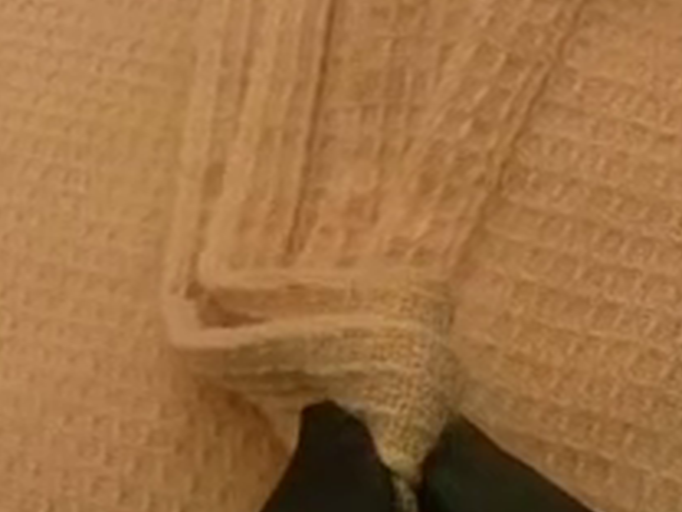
Judging by eye, the spot at x=201, y=64 is 15.6 cm from the camera.
The depth of the spot at x=31, y=510 is 12.3 cm.
From the spot at x=372, y=165 to the spot at x=460, y=205 it is 1.5 cm.
In this photo, of the spot at x=106, y=1 and the spot at x=372, y=165, the one closer to the camera is the spot at x=372, y=165.
